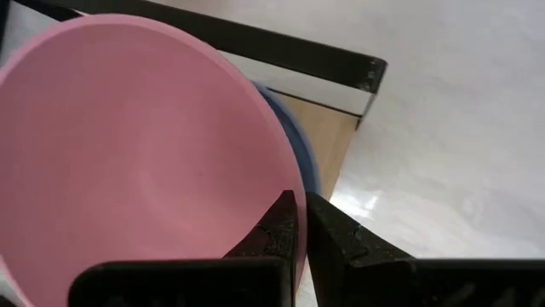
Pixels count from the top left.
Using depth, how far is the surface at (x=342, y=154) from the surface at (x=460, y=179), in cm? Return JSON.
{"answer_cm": 10.3}
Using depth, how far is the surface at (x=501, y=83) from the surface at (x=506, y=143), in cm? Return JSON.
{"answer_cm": 4.9}
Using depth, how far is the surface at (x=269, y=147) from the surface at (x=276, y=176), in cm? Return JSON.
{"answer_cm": 1.4}
